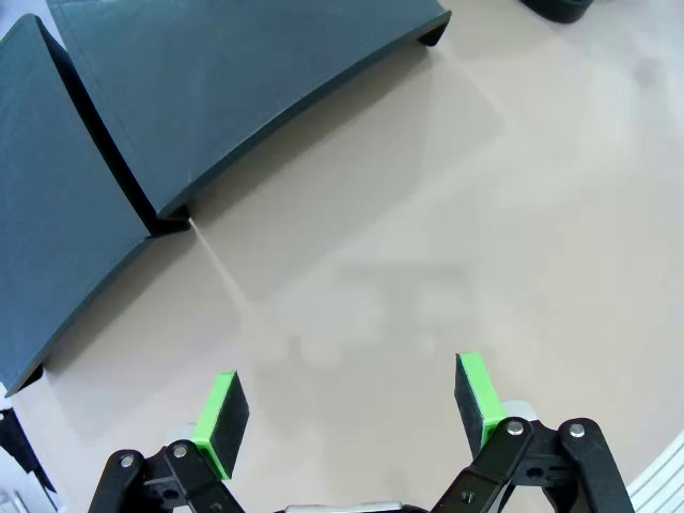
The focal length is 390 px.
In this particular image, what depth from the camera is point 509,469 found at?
0.080 metres

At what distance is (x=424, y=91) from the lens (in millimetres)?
254

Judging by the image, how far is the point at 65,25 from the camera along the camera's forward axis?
19.3 cm

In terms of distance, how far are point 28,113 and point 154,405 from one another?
0.241m

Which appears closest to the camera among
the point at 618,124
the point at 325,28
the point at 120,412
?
the point at 325,28

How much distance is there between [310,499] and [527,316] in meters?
0.194

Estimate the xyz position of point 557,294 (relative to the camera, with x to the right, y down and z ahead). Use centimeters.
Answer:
(13.8, 2.1, 22.7)

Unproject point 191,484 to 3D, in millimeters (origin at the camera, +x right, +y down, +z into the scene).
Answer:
(-40, 58, 85)

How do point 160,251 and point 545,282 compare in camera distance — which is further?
point 160,251

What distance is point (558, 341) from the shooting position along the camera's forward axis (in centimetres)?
22.4

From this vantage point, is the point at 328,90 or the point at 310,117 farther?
the point at 310,117

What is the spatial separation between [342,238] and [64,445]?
0.332m

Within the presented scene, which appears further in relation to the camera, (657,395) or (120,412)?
(120,412)

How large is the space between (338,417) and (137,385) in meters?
0.162

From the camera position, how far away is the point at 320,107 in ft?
0.869

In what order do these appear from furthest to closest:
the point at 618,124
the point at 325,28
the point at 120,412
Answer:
the point at 120,412 > the point at 618,124 > the point at 325,28

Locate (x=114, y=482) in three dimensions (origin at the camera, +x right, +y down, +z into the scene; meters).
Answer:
(-0.064, 0.061, 0.082)

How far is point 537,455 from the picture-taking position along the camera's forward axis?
0.288 ft

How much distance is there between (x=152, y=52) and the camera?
0.649 ft

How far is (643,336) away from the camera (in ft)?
0.698

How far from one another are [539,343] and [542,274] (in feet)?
0.148

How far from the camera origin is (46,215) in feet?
0.674

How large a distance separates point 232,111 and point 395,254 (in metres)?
0.133
